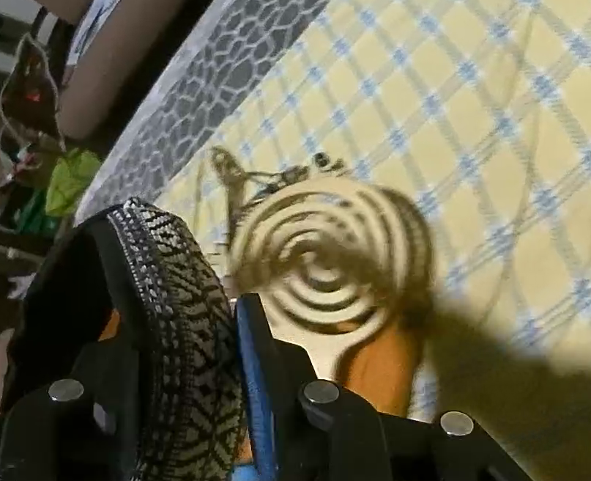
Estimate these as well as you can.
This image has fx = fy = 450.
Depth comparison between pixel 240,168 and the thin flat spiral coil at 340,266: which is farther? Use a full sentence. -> Checking pixel 240,168 against the thin flat spiral coil at 340,266, the farther from the camera turns out to be pixel 240,168.
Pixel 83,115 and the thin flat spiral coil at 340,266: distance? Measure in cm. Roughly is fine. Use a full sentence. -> The 3D distance between pixel 83,115 and the thin flat spiral coil at 340,266 comes to 106 centimeters.
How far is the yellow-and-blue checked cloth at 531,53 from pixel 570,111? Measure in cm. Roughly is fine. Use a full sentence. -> Between the yellow-and-blue checked cloth at 531,53 and pixel 570,111, the distance is 4 centimeters.
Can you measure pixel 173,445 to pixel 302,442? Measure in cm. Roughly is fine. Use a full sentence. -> The 3D distance between pixel 173,445 and pixel 302,442 comes to 4 centimeters.
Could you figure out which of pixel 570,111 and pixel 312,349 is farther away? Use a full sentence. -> Of pixel 570,111 and pixel 312,349, the one sitting further away is pixel 312,349.
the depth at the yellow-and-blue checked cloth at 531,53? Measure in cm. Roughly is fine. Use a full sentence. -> The camera is separated from the yellow-and-blue checked cloth at 531,53 by 19 centimeters.
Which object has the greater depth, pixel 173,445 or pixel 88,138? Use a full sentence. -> Between pixel 88,138 and pixel 173,445, the one that lies farther from the camera is pixel 88,138.
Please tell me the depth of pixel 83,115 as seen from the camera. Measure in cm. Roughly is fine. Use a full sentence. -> In camera coordinates, pixel 83,115 has a depth of 106 centimeters.
